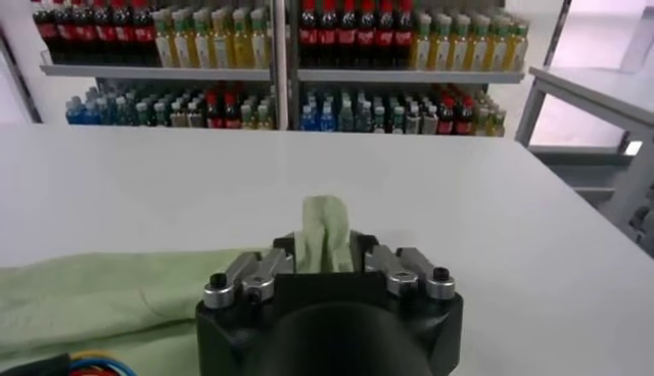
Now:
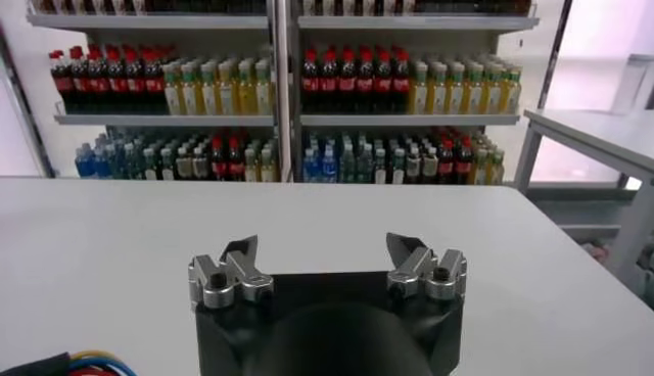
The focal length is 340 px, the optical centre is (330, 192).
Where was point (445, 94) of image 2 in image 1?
[448, 49]
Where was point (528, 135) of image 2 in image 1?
[532, 94]
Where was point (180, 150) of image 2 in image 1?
[174, 105]
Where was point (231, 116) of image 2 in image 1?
[226, 70]
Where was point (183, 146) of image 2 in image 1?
[177, 101]
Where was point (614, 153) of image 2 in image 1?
[621, 111]
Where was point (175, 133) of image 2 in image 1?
[168, 88]
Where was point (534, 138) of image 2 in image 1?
[538, 97]
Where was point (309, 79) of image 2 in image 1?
[307, 30]
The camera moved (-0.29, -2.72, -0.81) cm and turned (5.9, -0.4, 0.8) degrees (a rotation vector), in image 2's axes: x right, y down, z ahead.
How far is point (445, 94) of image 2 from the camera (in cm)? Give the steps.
Same point in image 1: (448, 49)
Lens distortion: small
Corrected for the turn = (448, 49) rotated by (-5.9, 0.4, -0.8) degrees = (445, 87)
Shift in y = 87 - 94 = -7 px, too small to triangulate
Depth ~ 134.3 cm
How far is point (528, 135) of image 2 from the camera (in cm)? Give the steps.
Same point in image 1: (532, 94)
Lens distortion: small
Corrected for the turn = (532, 94) rotated by (-5.9, 0.4, -0.8) degrees = (529, 128)
Shift in y = 128 - 135 = -7 px, too small to triangulate
Depth ~ 122.0 cm
